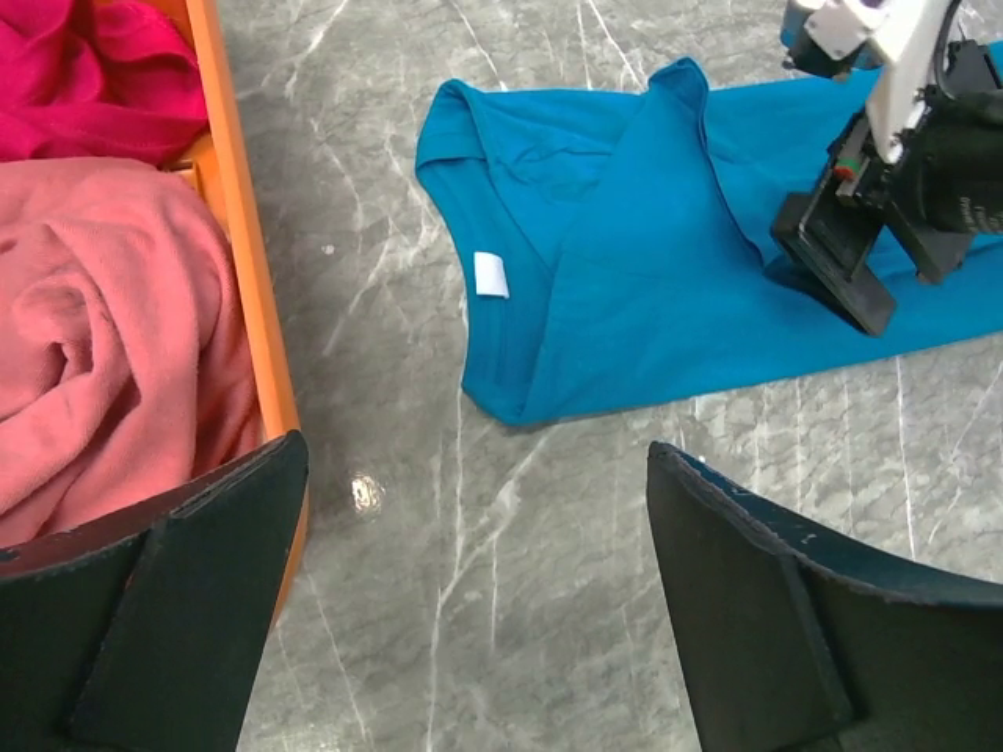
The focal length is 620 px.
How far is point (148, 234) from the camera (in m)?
0.168
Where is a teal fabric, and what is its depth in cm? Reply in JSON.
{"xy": [624, 207], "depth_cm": 39.9}
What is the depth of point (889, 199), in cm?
24.9
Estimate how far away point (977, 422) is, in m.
0.408
